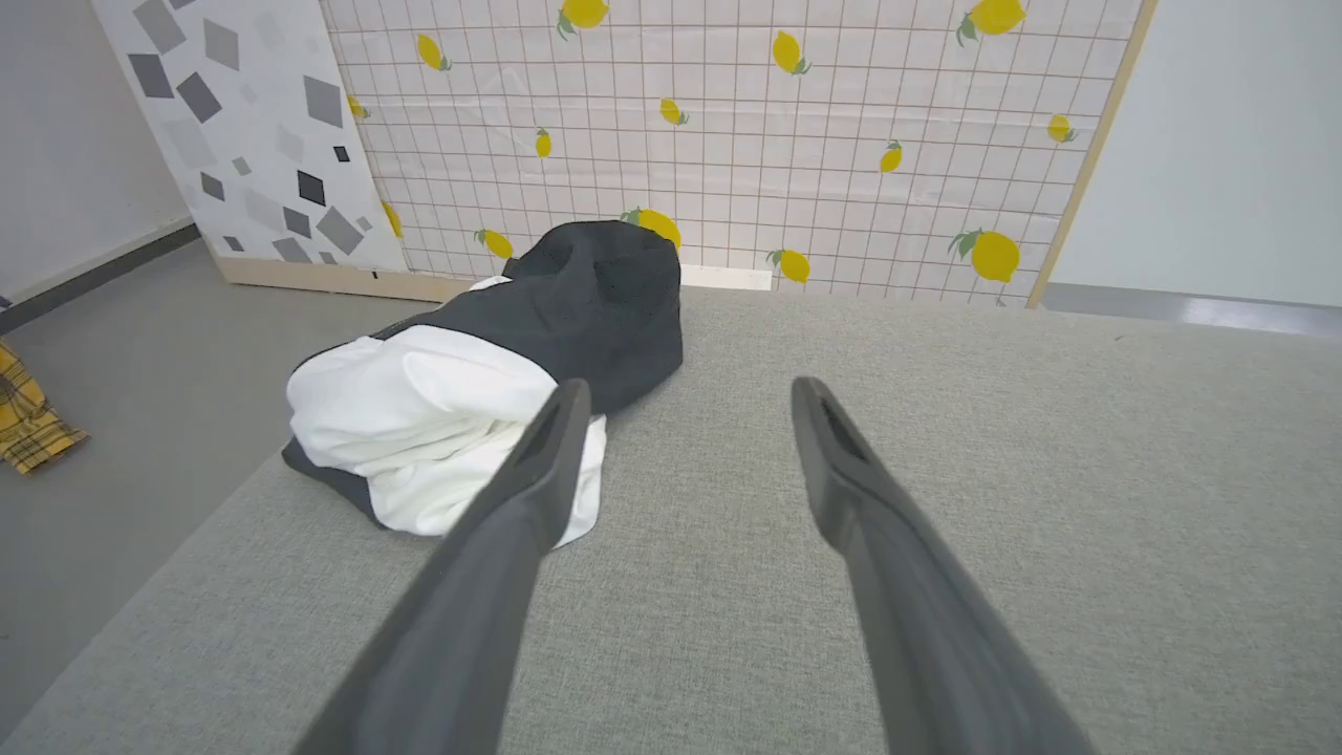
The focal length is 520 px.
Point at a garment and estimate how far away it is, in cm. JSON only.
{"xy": [393, 402], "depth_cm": 23.4}
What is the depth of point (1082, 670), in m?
0.20
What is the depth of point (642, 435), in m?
0.30
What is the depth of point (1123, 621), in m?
0.21
